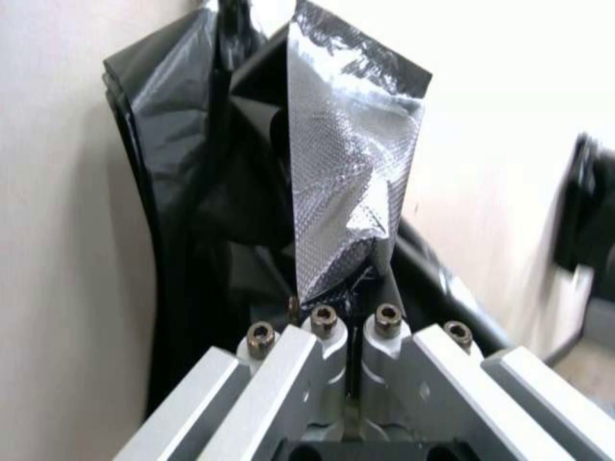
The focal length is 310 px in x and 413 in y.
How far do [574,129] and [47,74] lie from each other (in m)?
1.46

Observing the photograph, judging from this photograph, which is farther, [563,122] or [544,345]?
[544,345]

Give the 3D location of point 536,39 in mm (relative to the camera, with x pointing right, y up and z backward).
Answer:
(602, 379, -820)

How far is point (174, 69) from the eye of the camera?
26.0 centimetres

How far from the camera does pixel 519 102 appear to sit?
32.82 inches

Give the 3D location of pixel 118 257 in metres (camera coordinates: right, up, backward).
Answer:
(-0.199, -0.021, -0.328)

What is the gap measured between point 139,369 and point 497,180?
0.88m

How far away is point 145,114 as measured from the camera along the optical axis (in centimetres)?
23.7

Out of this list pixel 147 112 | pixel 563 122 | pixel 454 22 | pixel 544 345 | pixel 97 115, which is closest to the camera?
pixel 147 112

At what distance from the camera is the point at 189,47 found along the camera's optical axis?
272 mm

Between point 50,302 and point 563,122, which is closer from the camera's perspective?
point 50,302

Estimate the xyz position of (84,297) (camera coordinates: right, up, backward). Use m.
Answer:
(-0.227, -0.051, -0.316)

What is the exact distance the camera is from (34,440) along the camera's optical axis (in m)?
0.31

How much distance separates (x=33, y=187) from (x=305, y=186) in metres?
0.29

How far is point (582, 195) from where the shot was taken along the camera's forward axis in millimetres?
1147

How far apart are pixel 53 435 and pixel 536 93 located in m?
1.16

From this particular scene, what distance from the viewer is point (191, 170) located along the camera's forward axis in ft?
0.87

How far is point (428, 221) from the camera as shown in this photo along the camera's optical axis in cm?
67.0

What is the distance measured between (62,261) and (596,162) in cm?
151.5

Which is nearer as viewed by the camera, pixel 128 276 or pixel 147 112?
pixel 147 112

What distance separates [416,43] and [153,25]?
16.96 inches

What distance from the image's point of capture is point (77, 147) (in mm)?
292

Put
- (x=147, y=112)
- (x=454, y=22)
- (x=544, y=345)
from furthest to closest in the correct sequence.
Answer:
(x=544, y=345), (x=454, y=22), (x=147, y=112)
